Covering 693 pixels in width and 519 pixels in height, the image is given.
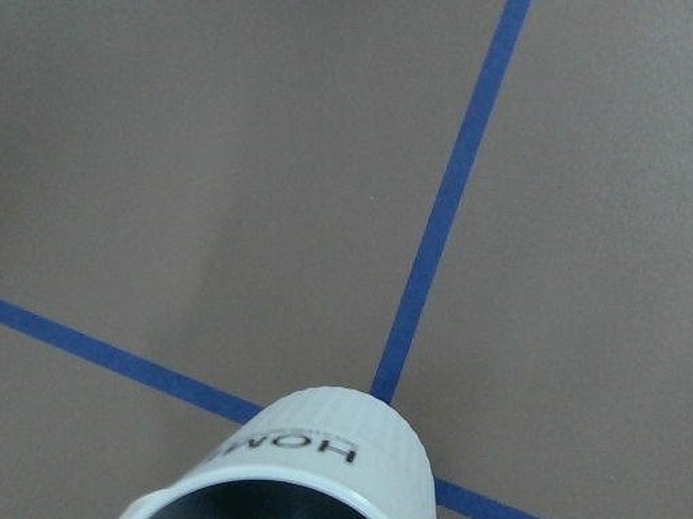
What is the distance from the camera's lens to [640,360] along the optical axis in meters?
0.242

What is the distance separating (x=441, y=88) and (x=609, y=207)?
0.086 metres

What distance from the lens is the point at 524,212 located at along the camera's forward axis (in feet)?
0.843

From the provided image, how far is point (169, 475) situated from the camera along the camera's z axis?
0.876ft

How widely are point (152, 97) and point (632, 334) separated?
0.757 feet

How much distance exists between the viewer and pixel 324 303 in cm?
26.6

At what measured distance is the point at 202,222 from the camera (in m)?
0.278

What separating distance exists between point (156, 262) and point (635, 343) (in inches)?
8.05

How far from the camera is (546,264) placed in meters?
0.253

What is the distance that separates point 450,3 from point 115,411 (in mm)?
228

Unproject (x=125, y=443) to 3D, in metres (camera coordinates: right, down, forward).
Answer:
(-0.095, 0.079, 0.272)

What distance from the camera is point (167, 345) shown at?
274 mm

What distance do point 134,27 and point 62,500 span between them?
213 mm

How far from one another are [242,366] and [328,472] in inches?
5.76

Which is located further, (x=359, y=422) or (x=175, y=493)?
(x=359, y=422)

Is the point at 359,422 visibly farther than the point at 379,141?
No

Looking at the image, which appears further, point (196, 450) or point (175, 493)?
point (196, 450)

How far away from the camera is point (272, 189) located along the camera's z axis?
0.275 metres

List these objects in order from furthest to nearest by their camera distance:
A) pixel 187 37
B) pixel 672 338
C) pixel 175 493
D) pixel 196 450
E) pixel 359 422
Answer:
pixel 187 37 → pixel 196 450 → pixel 672 338 → pixel 359 422 → pixel 175 493

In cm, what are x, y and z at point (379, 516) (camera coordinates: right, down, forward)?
(0.6, 5.0, 12.0)

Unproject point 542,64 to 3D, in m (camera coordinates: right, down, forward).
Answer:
(0.083, -0.083, 0.263)

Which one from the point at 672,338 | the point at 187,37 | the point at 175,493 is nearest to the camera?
the point at 175,493

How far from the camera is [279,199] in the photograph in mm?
274
